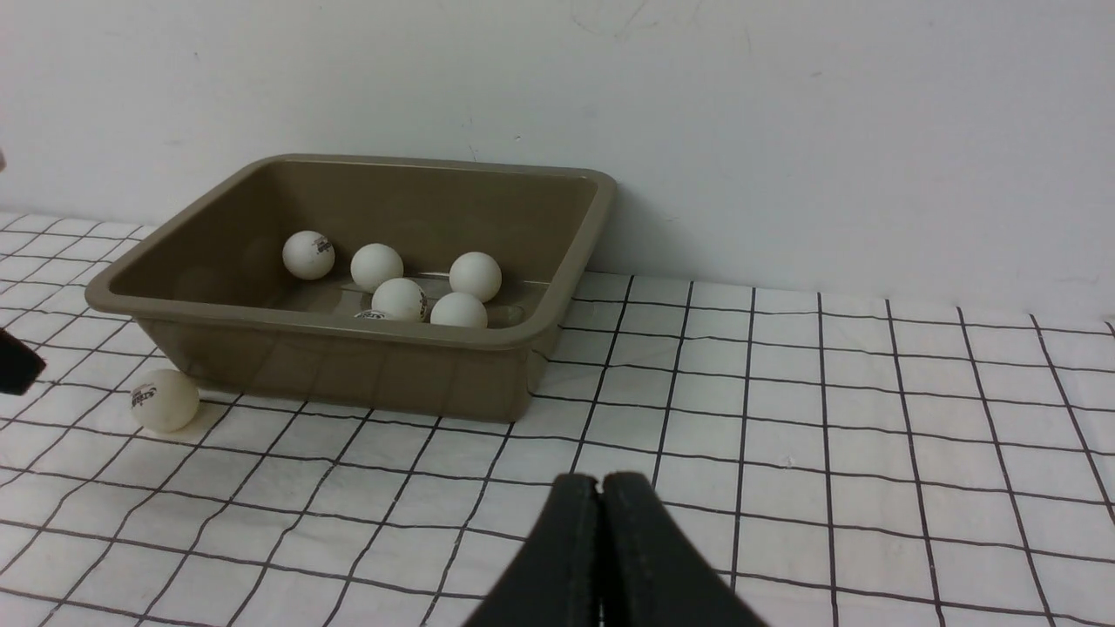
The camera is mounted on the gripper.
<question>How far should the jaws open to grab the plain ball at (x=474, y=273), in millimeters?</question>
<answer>Just about 40 millimeters.</answer>
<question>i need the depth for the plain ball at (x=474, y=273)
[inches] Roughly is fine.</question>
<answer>23 inches, roughly.</answer>
